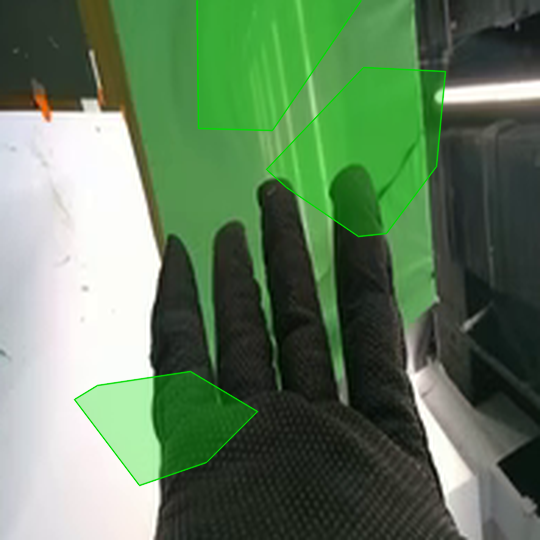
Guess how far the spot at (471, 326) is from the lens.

9.5 feet from the camera.

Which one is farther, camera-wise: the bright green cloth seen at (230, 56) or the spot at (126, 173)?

The bright green cloth seen at (230, 56), it's more distant.

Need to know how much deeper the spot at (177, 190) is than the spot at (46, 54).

The gap is 3.4 feet.

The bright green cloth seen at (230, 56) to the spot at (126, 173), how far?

Roughly 3.0 feet in a straight line.

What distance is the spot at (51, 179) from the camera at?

Close to 0.8 feet.

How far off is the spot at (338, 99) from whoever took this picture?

It's roughly 4.4 feet from the lens.

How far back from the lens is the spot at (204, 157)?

Somewhere near 4.3 feet.

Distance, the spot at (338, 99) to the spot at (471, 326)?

Around 7.7 feet, point to point.

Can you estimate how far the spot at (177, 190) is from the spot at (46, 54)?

Estimated: 3.5 feet.

